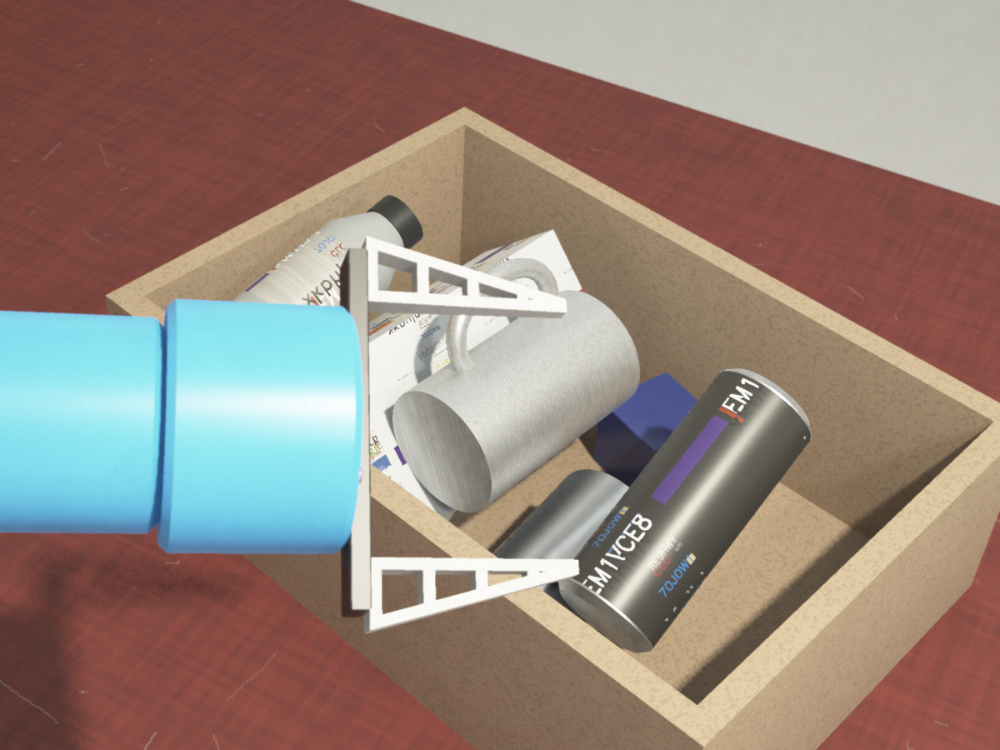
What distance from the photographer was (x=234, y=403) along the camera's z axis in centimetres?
40.0

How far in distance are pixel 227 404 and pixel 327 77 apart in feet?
2.65

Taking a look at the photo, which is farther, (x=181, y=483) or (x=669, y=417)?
(x=669, y=417)

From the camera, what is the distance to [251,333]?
41.2 centimetres

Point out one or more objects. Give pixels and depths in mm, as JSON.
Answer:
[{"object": "can", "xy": [686, 508], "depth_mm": 691}]

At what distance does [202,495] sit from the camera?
0.40 m

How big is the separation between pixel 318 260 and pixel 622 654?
272mm

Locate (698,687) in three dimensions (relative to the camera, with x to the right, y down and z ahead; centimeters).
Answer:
(9.8, 15.3, 76.0)

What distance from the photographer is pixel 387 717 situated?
74.2cm

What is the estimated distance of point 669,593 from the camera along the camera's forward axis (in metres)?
0.69

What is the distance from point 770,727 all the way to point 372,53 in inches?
27.87

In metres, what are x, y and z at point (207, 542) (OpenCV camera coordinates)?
(-0.079, 0.045, 0.416)

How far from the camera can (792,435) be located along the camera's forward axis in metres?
0.71

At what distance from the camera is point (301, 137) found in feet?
3.64

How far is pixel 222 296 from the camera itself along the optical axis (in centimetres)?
82.6

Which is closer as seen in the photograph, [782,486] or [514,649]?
[514,649]

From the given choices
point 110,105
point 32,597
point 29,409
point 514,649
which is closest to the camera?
point 29,409

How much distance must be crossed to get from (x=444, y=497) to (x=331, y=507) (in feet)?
1.15
